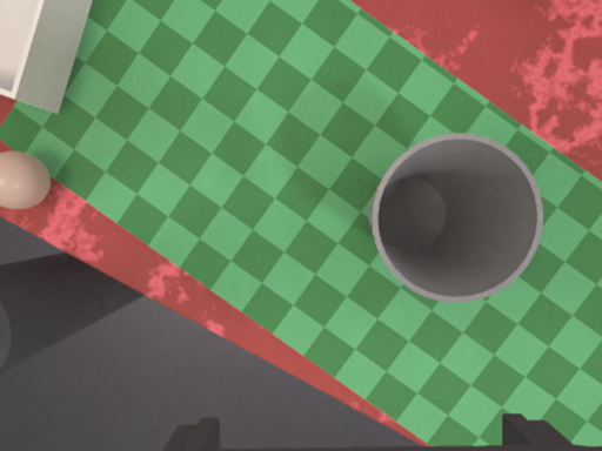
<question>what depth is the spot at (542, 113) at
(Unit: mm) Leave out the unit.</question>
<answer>323</answer>
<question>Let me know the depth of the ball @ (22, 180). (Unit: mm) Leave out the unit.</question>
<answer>295</answer>
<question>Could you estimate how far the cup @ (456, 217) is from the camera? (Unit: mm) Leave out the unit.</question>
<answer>304</answer>
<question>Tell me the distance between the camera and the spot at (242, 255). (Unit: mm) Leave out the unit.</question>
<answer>331</answer>
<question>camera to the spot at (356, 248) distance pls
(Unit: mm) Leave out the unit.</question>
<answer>329</answer>
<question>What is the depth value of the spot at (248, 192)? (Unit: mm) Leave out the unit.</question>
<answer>329</answer>
